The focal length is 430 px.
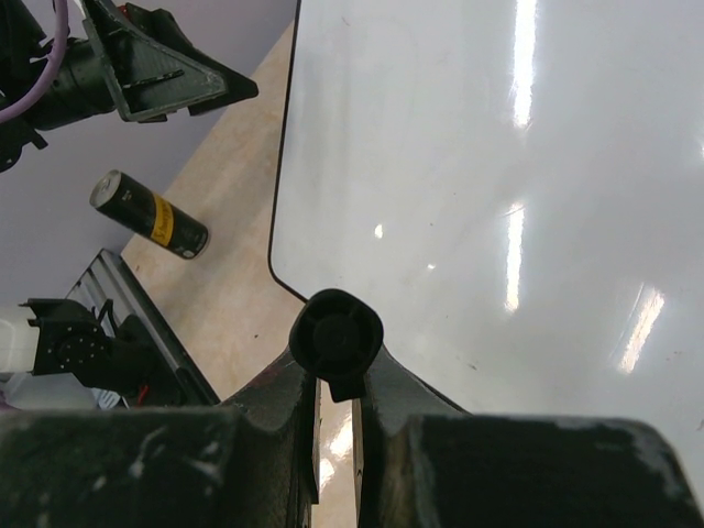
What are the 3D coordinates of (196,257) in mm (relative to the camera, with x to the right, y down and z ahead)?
(-221, -14, 610)

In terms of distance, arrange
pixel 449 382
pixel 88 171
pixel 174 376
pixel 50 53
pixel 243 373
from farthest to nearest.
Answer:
pixel 88 171 → pixel 174 376 → pixel 243 373 → pixel 50 53 → pixel 449 382

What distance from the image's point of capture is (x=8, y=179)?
63.1 centimetres

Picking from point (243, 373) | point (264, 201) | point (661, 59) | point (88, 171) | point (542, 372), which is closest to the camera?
point (661, 59)

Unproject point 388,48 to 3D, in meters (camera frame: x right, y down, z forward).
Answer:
(0.028, -0.164, 0.321)

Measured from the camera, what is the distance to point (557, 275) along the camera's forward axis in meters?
0.25

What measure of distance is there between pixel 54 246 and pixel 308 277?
537 millimetres

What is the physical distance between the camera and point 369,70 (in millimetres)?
338

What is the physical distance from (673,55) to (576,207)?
0.08 meters

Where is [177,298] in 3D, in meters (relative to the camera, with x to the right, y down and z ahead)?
(-0.241, 0.043, 0.595)

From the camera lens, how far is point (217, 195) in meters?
0.65

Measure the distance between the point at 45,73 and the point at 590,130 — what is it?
0.41 metres

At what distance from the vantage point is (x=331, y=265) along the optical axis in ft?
1.31

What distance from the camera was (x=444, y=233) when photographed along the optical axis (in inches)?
12.02

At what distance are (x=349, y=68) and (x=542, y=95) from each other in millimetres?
169

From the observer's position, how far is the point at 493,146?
0.889 ft

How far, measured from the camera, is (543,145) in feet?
0.81

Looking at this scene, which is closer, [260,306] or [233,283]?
[260,306]

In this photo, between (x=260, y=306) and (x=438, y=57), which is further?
(x=260, y=306)

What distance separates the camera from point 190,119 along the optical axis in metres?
0.77

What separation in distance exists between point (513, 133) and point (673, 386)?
16.2 cm

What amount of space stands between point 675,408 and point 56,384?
0.78m

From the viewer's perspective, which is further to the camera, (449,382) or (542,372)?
(449,382)
